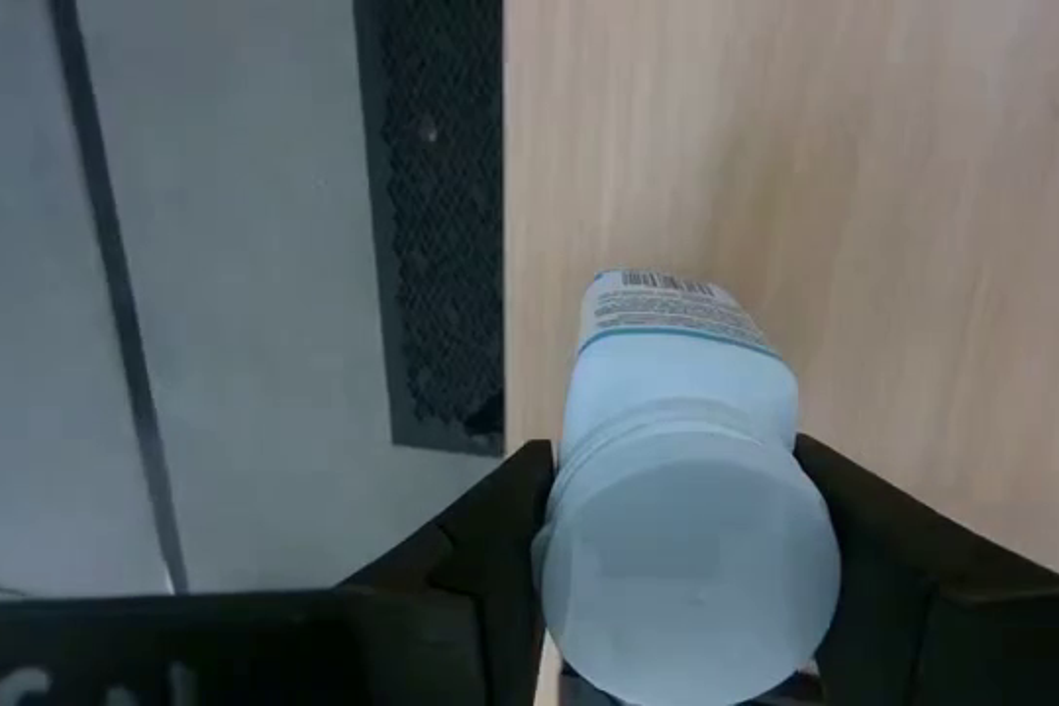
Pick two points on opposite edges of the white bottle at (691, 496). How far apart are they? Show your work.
Actual span ≈ 3.4 cm
Edge pixels: (559, 470), (830, 525)
Span in pixels = √((830 − 559)² + (525 − 470)²) = 277 px
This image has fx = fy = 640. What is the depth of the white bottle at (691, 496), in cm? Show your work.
Depth = focal length × actual span ÷ span in pixels = 640 × 3.4 ÷ 277 = 7.9 cm
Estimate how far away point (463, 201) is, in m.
0.710
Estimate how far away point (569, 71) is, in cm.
14.8
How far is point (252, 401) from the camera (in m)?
1.032
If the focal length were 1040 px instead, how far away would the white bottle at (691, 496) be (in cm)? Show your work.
Depth = focal length × actual span ÷ span in pixels = 1040 × 3.4 ÷ 277 = 12.8 cm
